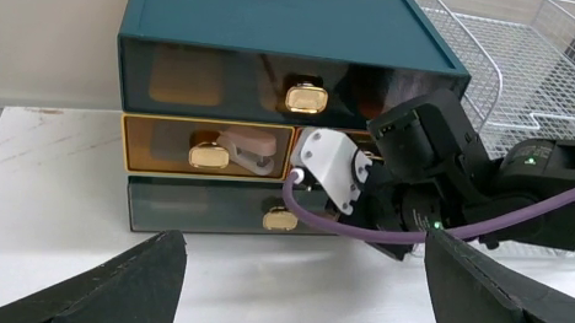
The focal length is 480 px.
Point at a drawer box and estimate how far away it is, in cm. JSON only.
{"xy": [225, 38], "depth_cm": 41.6}
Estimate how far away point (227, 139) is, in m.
0.471
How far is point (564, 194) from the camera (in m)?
0.315
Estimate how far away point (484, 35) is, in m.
0.727
